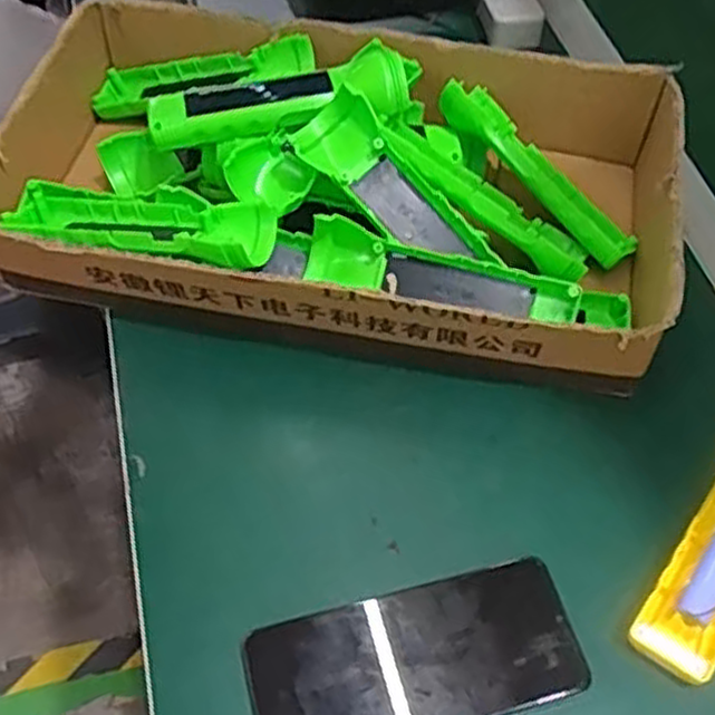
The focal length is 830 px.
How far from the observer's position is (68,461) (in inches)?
49.84

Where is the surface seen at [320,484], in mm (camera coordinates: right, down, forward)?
(-21, 73, 476)

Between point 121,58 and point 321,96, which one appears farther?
point 121,58

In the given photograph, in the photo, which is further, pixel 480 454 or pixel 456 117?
pixel 456 117

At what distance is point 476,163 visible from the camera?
61.1cm

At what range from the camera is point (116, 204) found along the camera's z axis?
52.3 centimetres

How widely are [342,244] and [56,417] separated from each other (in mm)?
940

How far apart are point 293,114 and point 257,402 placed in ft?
0.600

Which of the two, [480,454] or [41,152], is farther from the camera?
[41,152]

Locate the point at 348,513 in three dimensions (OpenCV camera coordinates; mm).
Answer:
(-5, 88, 463)

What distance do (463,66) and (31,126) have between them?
29.3 cm

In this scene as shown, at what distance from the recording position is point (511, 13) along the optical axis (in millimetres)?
741

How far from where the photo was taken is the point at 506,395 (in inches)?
20.20

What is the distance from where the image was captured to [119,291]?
518 millimetres

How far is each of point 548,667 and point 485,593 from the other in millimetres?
47

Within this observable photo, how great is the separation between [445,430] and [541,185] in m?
0.175

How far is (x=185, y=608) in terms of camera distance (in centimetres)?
42.5

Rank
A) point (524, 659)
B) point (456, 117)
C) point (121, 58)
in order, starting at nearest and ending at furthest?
point (524, 659)
point (456, 117)
point (121, 58)

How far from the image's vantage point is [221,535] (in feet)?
1.494

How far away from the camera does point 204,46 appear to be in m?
0.645

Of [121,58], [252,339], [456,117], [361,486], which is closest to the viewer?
[361,486]

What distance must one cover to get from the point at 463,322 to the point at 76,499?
3.068 ft

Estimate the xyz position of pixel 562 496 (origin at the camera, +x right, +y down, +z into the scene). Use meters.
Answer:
(0.119, 0.081, 0.476)
